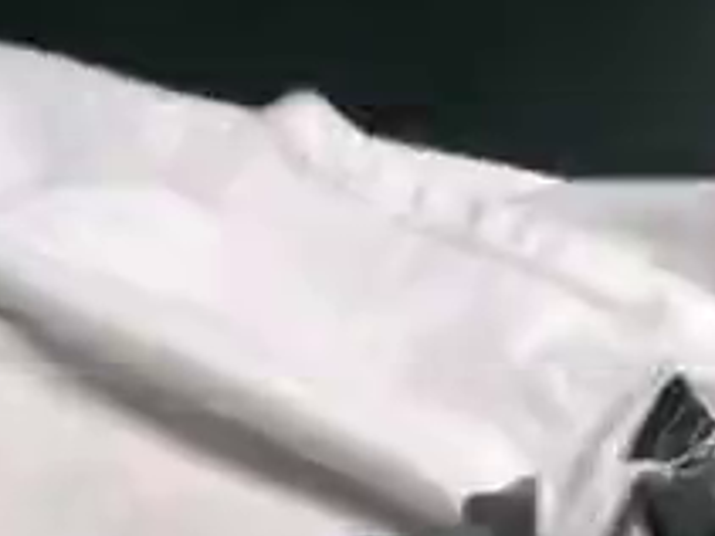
the point at (493, 208) camera range:
30 cm.
viewer distance to the point at (367, 123):
36 cm.
deeper of the point at (621, 76) and the point at (49, 391):
The point at (621, 76).
